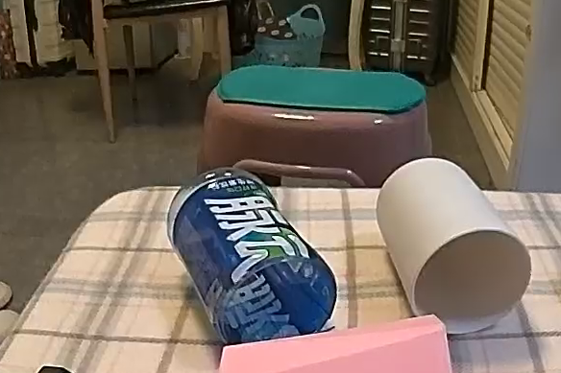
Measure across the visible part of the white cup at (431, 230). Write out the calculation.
Real size: about 11.3 cm
Endpoints: (389, 175), (500, 319)
Size in the image = sqrt((500 - 389)^2 + (319 - 175)^2) = 182 px
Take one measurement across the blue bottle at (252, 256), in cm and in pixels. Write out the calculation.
Real size: about 6.0 cm
Endpoints: (195, 286), (297, 234)
Size in the image = sqrt((297 - 195)^2 + (286 - 234)^2) = 114 px
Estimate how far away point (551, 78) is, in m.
1.219
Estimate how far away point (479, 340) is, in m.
0.323
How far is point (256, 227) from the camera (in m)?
0.304
